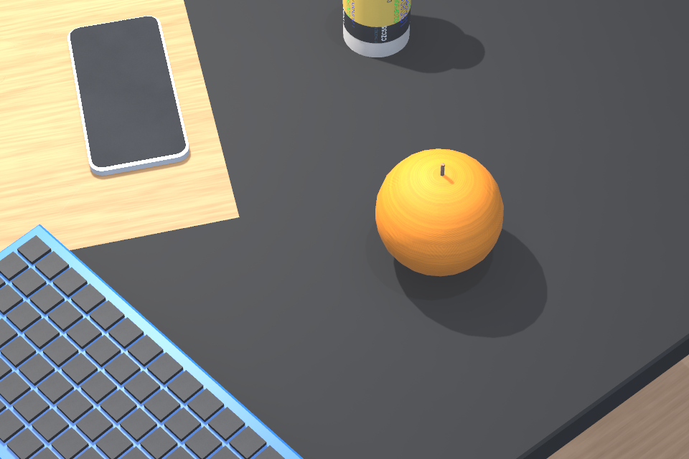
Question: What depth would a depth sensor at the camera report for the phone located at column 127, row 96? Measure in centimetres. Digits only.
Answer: 105.1

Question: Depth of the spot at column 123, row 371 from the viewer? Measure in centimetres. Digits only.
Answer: 89.5

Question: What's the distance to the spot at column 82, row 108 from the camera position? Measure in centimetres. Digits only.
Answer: 104.4

